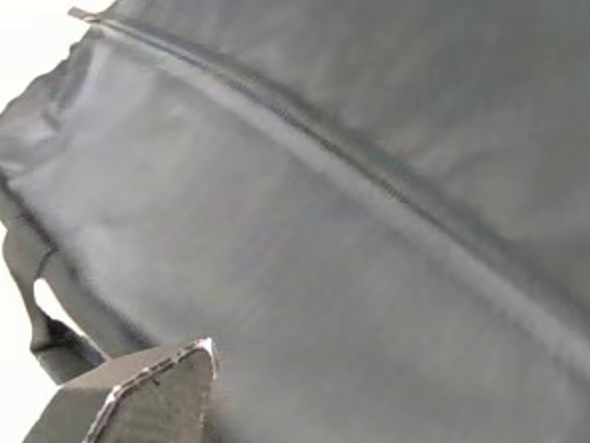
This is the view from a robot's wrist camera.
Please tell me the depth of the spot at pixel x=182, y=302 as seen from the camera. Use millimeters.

roughly 298 mm

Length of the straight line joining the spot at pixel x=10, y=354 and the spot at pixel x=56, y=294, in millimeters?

roughly 30 mm

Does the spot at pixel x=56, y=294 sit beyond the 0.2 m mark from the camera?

yes

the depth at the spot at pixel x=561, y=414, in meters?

roughly 0.196 m

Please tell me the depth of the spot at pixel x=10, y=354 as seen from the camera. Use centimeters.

roughly 34.0 cm

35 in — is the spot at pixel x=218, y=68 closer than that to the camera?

yes

